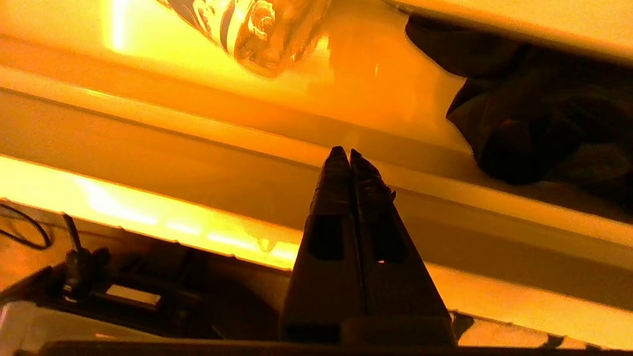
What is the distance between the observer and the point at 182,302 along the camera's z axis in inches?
17.54

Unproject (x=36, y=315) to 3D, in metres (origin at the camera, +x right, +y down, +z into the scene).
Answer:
(-0.340, 0.163, 0.384)

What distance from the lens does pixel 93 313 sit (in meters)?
0.392

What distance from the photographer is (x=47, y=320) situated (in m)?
0.385

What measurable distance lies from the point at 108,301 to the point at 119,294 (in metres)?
0.014

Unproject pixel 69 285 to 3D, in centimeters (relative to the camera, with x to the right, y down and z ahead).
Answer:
(-32.0, 13.5, 40.9)

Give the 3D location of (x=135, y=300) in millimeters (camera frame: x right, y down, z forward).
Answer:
(-241, 159, 420)

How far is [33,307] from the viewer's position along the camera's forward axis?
0.383 metres

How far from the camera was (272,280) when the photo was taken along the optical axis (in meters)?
0.639

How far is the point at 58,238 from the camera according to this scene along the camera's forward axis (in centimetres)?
59.3

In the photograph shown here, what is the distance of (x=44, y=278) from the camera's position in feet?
1.375

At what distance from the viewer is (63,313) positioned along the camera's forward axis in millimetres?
382

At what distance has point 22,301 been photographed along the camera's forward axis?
1.261ft

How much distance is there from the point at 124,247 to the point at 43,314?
23.4cm

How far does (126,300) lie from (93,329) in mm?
46
